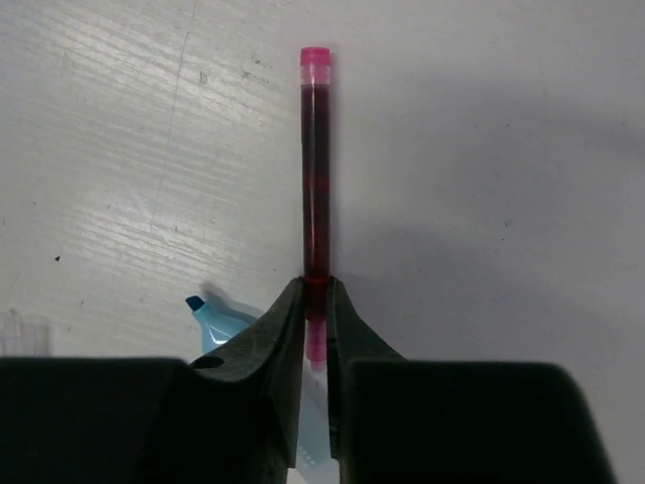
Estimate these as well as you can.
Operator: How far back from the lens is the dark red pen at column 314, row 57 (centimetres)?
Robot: About 12.1 cm.
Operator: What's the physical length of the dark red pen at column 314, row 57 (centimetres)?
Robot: About 11.4 cm.
